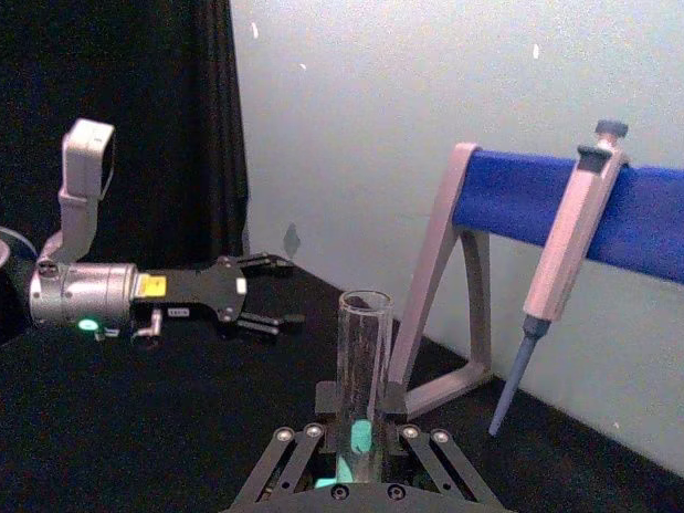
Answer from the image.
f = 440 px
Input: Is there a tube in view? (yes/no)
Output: yes
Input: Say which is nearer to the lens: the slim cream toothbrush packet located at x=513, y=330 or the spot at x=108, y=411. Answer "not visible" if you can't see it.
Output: not visible
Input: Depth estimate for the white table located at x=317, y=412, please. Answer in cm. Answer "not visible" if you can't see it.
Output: not visible
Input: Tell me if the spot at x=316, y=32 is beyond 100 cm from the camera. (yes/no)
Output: no
